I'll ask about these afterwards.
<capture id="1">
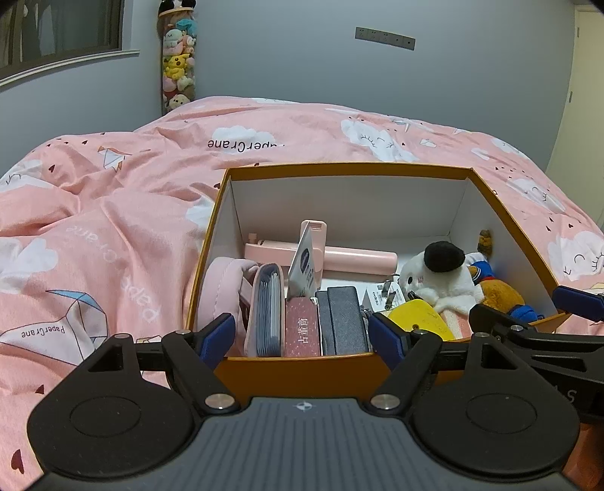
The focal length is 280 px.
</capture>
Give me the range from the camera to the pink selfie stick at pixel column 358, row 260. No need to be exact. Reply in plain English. Around 32 cm.
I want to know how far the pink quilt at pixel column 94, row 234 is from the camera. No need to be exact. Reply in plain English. I'd estimate 26 cm.
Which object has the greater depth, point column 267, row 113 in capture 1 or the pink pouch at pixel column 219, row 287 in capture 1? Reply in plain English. It's point column 267, row 113 in capture 1.
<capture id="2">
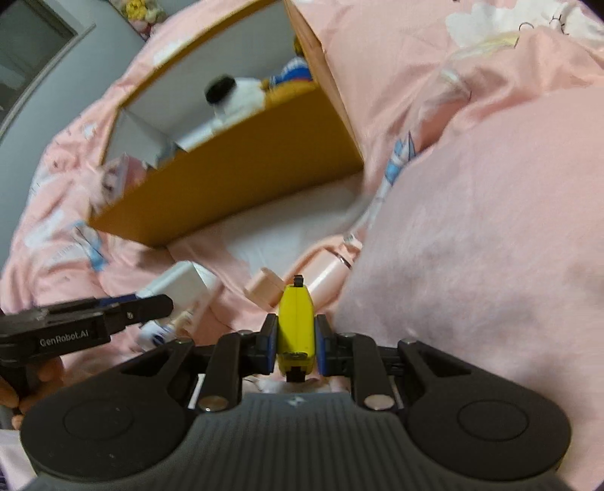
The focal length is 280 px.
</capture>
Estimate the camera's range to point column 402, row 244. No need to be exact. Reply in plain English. Approximately 13 cm.
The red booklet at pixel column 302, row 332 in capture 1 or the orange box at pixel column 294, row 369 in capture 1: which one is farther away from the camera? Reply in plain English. Farther: the red booklet
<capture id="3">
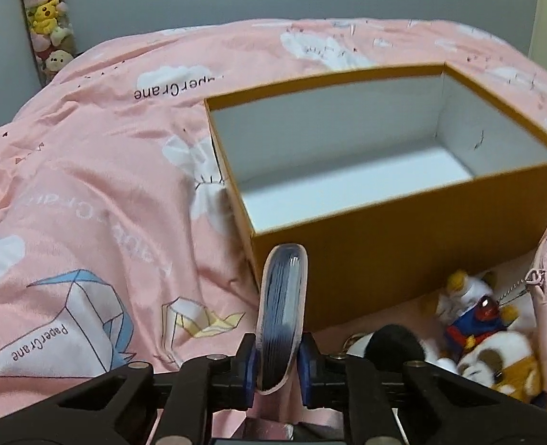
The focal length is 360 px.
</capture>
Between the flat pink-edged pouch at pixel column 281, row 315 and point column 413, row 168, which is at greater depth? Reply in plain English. Farther: point column 413, row 168
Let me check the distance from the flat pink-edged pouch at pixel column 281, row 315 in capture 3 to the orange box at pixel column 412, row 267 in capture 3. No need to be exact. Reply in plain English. Straight line: 14 cm.
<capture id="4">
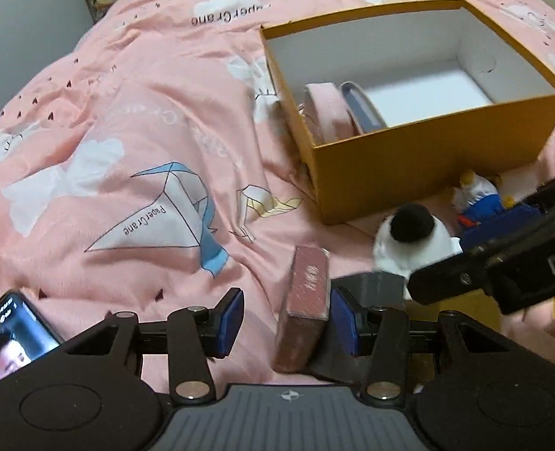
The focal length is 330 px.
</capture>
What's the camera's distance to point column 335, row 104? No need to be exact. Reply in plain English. It's about 25 cm away.
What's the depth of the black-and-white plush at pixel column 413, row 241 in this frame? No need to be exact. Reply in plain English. It's 22 cm away.
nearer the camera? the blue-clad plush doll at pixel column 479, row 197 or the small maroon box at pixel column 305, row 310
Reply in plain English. The nearer one is the small maroon box.
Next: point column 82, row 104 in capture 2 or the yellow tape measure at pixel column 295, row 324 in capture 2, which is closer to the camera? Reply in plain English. Looks like the yellow tape measure at pixel column 295, row 324 in capture 2.
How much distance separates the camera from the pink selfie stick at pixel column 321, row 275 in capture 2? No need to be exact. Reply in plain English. It's roughly 22 cm from the lens.
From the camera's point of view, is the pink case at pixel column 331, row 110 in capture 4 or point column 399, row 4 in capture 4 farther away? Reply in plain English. point column 399, row 4 in capture 4
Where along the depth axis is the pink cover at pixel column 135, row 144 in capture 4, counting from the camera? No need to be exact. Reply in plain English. Around 26 cm.
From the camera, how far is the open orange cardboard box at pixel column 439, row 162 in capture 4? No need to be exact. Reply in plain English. Roughly 27 cm from the viewpoint.
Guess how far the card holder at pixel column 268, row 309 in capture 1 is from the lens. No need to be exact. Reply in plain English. Its depth is about 18 cm.
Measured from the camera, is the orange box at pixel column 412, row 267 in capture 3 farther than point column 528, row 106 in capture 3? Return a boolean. false
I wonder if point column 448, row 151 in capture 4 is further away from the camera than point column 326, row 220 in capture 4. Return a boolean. false
